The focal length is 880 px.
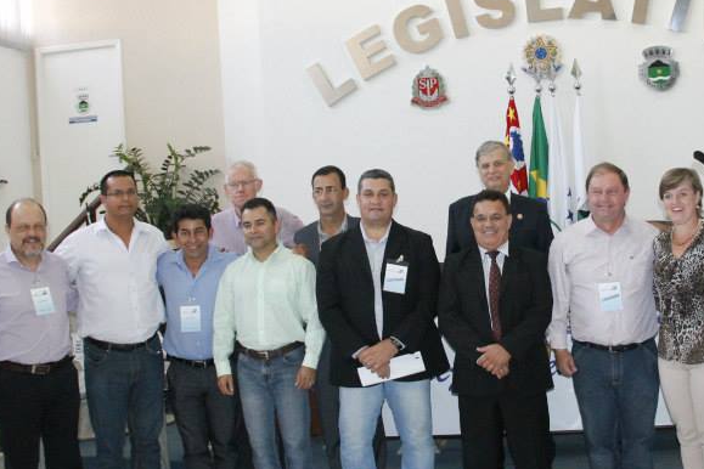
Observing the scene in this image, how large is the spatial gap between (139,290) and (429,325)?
125 centimetres

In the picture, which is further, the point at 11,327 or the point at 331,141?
the point at 331,141

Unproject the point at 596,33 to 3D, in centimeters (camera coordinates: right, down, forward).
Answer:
(156, -129, 550)

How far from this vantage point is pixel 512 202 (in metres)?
3.95

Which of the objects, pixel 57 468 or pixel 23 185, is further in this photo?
pixel 23 185

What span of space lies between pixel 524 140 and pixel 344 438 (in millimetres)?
2631

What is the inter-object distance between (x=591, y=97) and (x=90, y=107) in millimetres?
4524

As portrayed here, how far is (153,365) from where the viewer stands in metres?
3.95

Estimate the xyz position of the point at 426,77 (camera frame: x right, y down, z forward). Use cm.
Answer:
(49, -103, 575)

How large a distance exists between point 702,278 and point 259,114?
3.80 meters

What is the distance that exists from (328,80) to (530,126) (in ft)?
4.57

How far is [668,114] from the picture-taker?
213 inches

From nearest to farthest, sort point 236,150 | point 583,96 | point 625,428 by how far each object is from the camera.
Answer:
point 625,428 < point 583,96 < point 236,150

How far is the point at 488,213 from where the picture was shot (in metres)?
3.46

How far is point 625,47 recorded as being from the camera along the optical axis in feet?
17.9

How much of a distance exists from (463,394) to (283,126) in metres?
3.03

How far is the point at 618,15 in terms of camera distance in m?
5.46

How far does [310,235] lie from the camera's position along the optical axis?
13.9 ft

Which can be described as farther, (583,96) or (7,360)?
(583,96)

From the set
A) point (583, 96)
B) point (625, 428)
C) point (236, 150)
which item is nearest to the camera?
point (625, 428)

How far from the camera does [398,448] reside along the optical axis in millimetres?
4660

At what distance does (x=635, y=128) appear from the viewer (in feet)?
18.0

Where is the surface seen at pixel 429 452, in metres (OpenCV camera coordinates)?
(0.33, 0.91, 3.71)
